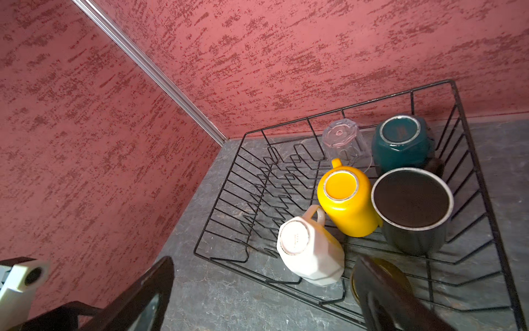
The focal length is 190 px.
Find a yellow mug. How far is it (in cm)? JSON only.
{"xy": [344, 186], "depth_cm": 28.0}
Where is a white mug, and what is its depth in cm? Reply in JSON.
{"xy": [311, 251], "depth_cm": 24.6}
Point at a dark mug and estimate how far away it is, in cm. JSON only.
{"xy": [412, 198], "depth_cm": 22.7}
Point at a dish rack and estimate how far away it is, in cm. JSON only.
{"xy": [461, 280], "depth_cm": 24.8}
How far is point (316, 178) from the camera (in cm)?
44.1
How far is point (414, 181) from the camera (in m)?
0.234
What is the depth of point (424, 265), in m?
0.274
